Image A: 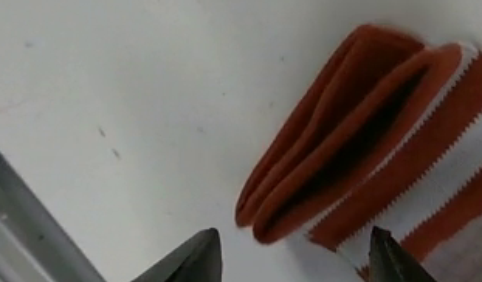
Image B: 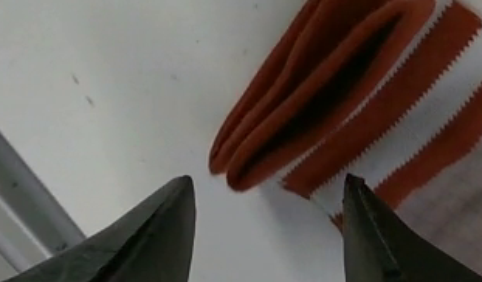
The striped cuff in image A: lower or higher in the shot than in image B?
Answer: lower
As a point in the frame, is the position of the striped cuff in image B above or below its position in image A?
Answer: above
